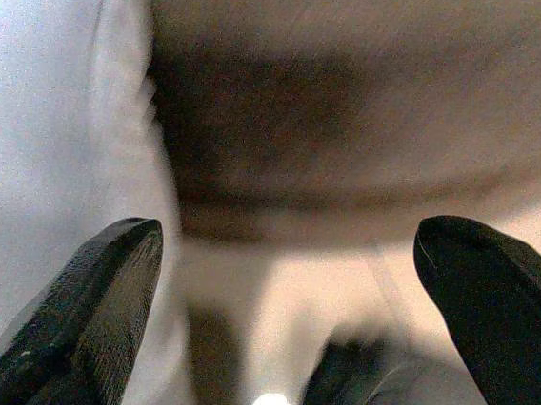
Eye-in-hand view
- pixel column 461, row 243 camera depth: 8.5 cm.
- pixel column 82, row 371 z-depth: 6.0 cm.
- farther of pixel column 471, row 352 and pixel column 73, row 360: Pixel column 471, row 352.
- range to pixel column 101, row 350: 6.5 cm.
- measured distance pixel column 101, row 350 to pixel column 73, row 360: 0.7 cm.
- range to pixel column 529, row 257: 7.4 cm.
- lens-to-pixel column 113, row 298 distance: 6.9 cm.
